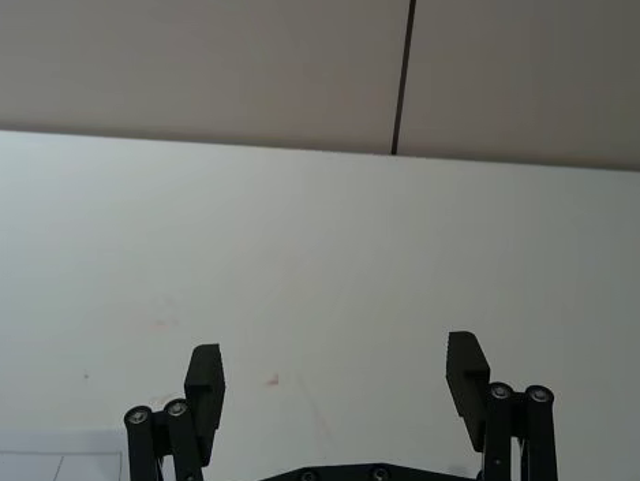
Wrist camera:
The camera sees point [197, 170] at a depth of 430 mm.
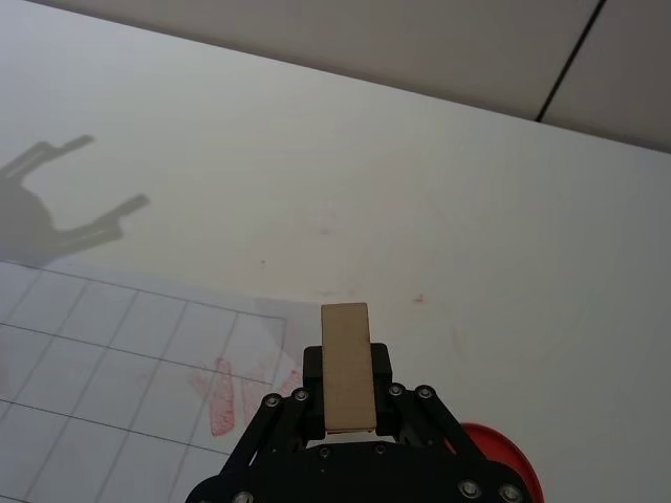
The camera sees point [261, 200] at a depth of 302 mm.
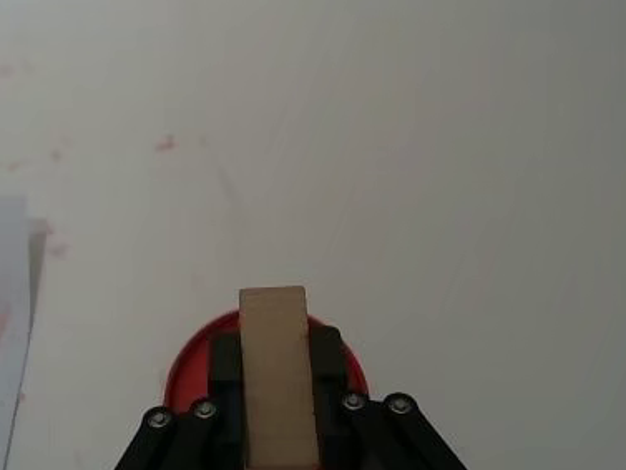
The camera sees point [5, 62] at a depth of 272 mm.
